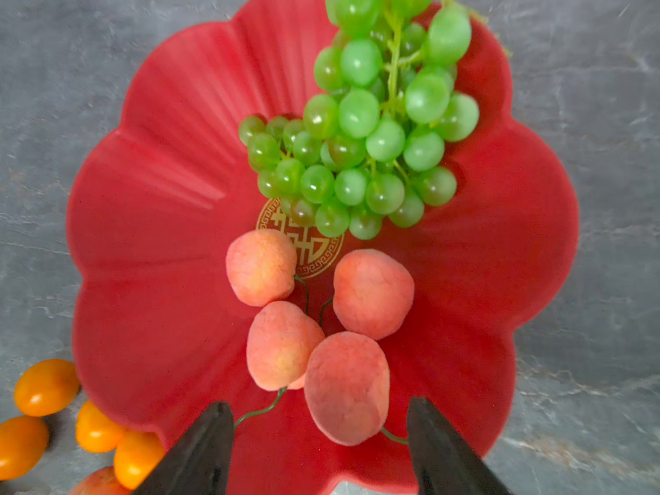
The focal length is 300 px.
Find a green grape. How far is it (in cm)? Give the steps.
Pixel: (365, 133)
Opposite edges: (338, 112), (379, 115)
Size in pixels = sqrt((379 - 338)^2 + (115 - 112)^2) = 41 px
Real size ≈ 1.7 cm
Depth = focal length * real size / size in pixels = 300 * 1.7 / 41 = 12.4 cm
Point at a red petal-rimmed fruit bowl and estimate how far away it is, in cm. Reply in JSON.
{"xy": [161, 256], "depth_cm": 19.0}
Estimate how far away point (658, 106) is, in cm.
16.7
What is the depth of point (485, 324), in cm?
12.7
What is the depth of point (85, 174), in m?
0.178
